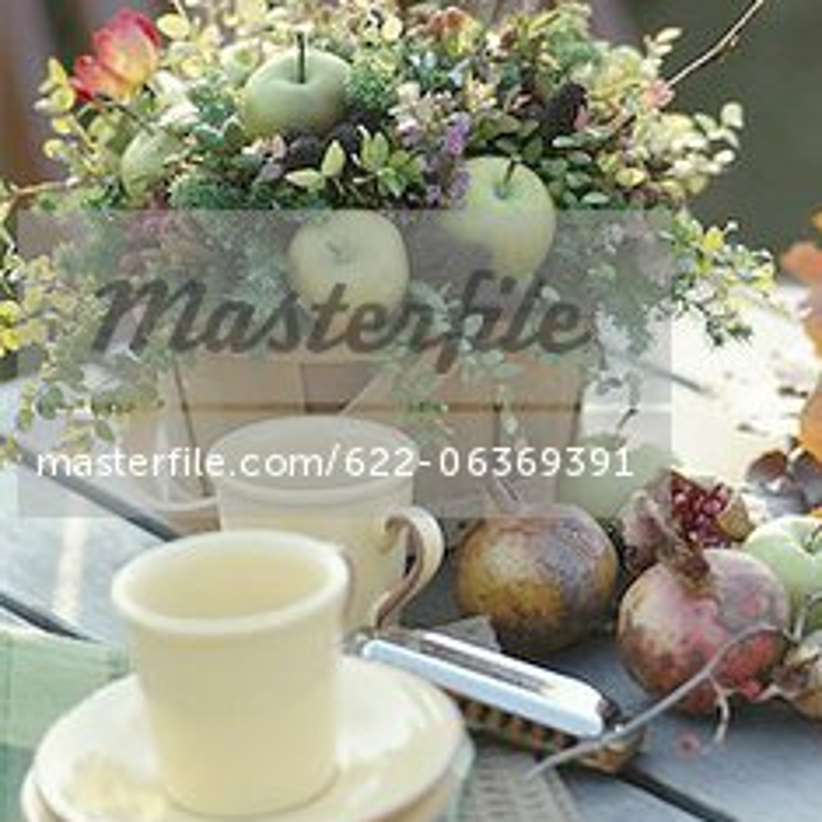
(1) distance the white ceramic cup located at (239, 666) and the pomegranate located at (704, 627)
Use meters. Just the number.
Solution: 0.23
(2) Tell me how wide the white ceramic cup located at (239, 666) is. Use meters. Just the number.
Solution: 0.07
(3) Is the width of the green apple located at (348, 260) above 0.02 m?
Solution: yes
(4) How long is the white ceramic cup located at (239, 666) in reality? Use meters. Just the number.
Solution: 0.10
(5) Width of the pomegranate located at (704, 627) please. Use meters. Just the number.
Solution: 0.07
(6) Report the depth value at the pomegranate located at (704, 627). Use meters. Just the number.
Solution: 1.46
